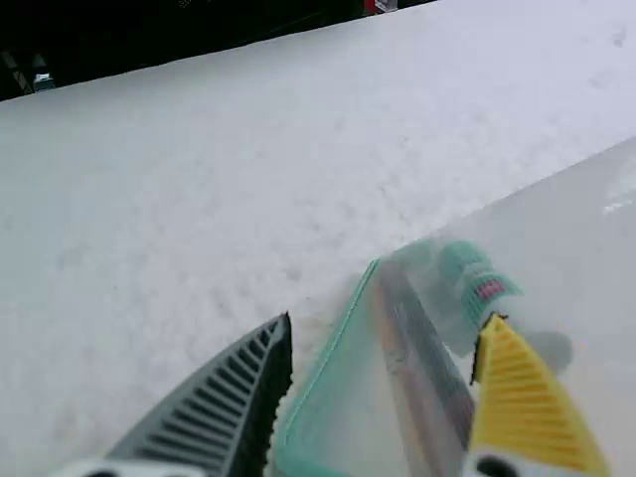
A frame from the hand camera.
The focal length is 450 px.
Tell me how far into the scene point x=49, y=281 sits, measured from the camera. Answer in mm. No need to be exact.

284 mm

How far away does the pen near x=417, y=358 sit from the point where this was shot, in mm? No need to be exact.

225 mm

At what distance from the camera does point x=321, y=453 appear, in mm? No need to be exact.

202 mm

For point x=502, y=402 and point x=263, y=240, which is farther from the camera?

point x=263, y=240

Checking: how far is point x=253, y=372 from my camera right now, in mm? No need to be exact.

106 mm

Is point x=253, y=182 less than 700 mm away from where the picture was taken? Reply YES or NO.

YES

Camera distance of point x=621, y=408, in mm? No need to be exact.

226 mm

What is the distance between point x=253, y=372 and the pen near x=417, y=358, measured point to point, in mm? No need to be exact.

139 mm

